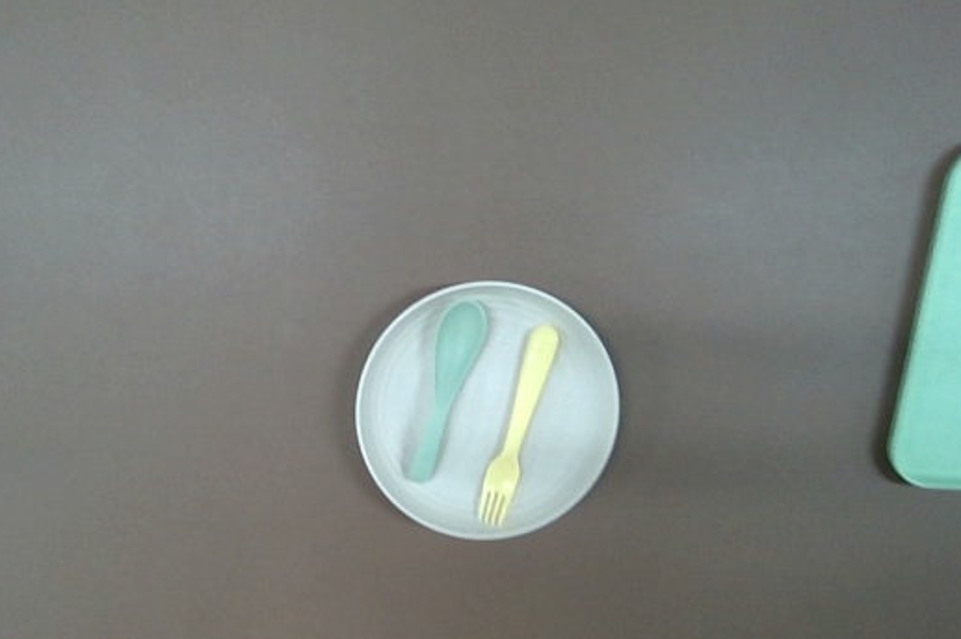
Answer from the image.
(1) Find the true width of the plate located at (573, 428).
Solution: 20.2 centimeters.
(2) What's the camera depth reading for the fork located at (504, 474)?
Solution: 57.1 centimeters.
